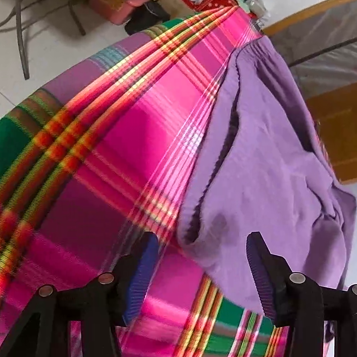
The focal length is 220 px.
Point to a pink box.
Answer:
(111,4)

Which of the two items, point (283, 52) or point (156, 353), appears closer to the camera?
point (156, 353)

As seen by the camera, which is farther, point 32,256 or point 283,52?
point 283,52

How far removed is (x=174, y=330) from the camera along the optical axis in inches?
4.65

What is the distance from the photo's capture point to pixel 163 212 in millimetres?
138

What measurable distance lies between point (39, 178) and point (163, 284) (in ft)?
0.315

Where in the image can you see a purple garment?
(269, 168)

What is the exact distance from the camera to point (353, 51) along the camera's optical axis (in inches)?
41.99

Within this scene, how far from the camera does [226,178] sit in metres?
0.171

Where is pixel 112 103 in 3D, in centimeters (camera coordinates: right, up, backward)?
(-4.3, 4.9, -12.9)

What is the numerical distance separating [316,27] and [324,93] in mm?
658

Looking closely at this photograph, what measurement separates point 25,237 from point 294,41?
6.251 ft

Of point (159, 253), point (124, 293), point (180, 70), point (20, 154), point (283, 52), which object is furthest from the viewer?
point (283, 52)

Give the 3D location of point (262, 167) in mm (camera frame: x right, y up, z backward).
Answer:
(83, 11, -201)

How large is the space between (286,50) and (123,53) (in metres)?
1.808

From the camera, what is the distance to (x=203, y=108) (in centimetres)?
18.7

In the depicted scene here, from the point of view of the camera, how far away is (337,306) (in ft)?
0.175

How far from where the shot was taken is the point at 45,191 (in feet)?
0.309

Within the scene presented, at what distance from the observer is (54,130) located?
10.3 cm
